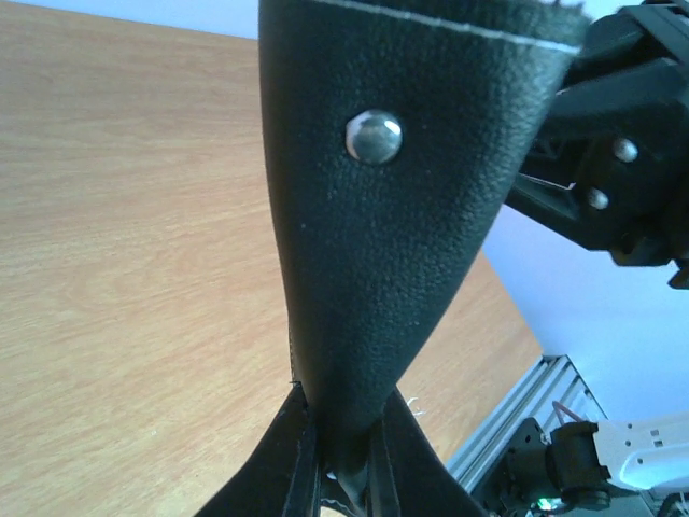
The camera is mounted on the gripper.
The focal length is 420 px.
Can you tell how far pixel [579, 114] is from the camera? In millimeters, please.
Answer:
128 millimeters
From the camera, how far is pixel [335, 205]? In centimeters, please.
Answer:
5.6 centimeters
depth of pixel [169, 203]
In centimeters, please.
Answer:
46.8 centimeters
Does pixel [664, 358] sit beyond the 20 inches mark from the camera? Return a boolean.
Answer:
True
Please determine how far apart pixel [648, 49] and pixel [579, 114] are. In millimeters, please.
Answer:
42 millimeters
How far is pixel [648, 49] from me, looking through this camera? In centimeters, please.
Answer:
14.0 centimeters
